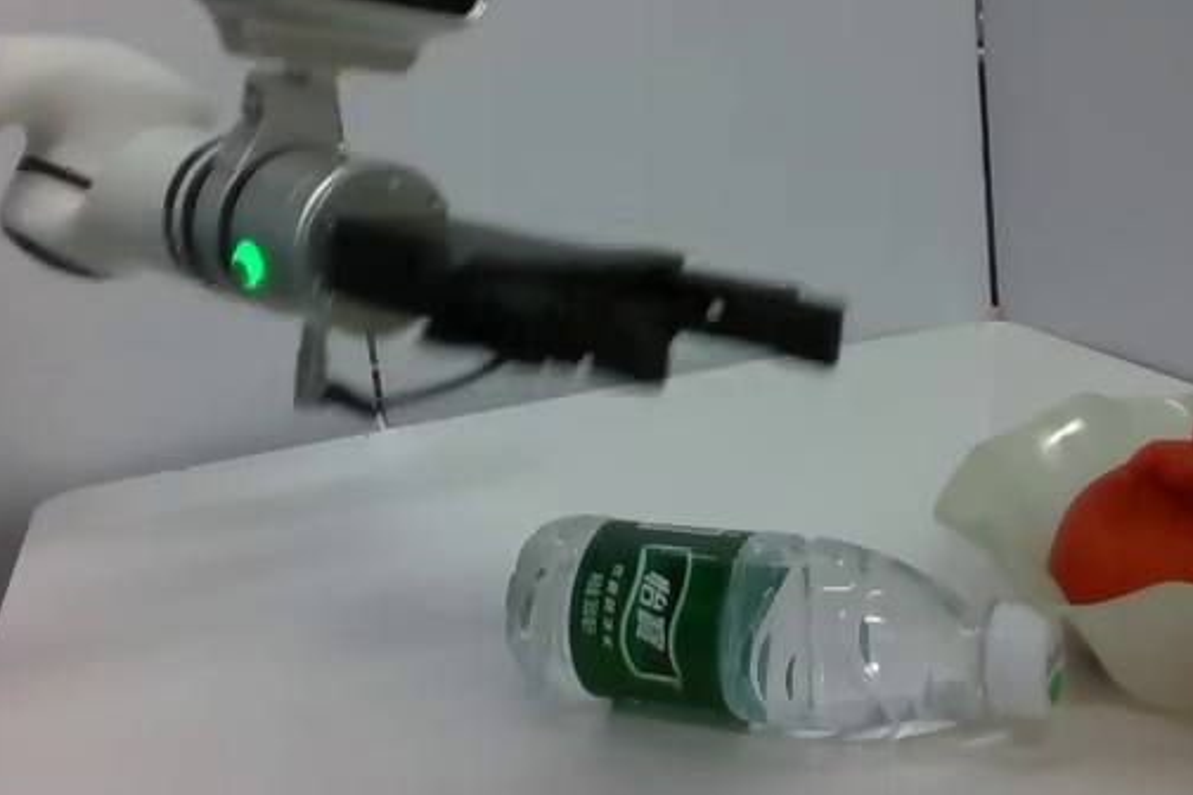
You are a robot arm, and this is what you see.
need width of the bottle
around 2.5 in
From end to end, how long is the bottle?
around 7.2 in
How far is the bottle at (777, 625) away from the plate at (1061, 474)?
around 6.4 in
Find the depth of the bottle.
around 17.5 in
